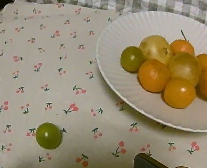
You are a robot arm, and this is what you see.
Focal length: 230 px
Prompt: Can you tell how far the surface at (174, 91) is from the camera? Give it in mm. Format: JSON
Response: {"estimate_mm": 236}

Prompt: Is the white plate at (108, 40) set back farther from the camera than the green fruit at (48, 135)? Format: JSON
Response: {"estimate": true}

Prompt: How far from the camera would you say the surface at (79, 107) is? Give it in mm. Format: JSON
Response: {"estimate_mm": 266}

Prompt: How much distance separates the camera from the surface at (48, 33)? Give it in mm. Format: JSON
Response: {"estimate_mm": 361}

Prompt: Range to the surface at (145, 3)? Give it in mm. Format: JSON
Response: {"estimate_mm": 383}

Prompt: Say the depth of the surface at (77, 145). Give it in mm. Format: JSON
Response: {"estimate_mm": 233}

